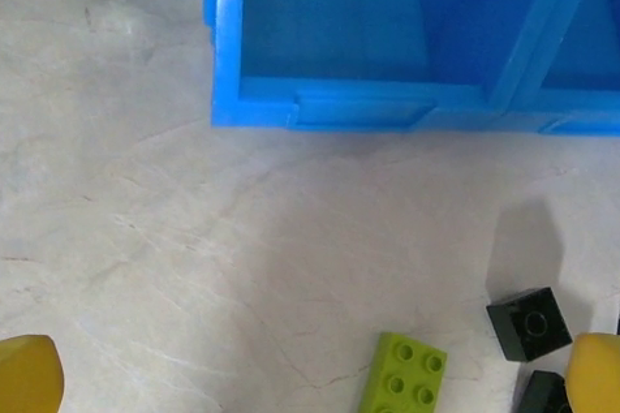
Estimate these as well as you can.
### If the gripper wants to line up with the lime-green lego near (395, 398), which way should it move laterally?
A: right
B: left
A

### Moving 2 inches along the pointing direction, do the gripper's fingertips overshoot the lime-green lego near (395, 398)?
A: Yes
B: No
B

